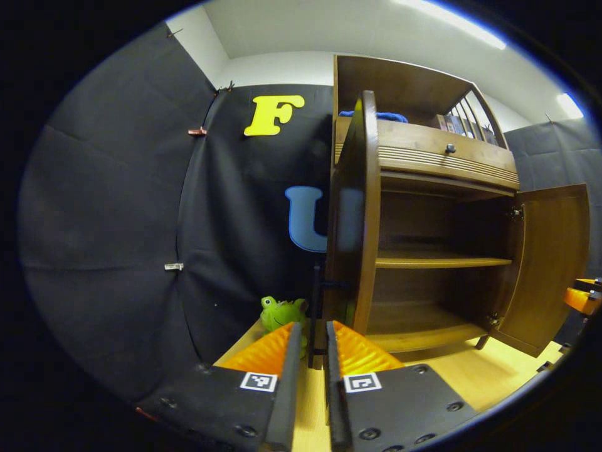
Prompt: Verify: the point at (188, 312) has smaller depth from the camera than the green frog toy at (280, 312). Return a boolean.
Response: False

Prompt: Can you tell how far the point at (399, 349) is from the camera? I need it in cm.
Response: That's 41.1 centimeters.

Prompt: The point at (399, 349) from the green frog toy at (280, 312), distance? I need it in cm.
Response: Best guess: 36.8 centimeters.

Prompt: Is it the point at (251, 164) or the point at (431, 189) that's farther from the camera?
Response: The farther one is the point at (251, 164).

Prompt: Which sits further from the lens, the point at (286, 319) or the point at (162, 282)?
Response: The point at (162, 282) is deeper.

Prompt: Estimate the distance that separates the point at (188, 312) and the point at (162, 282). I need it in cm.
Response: roughly 24.0 centimeters

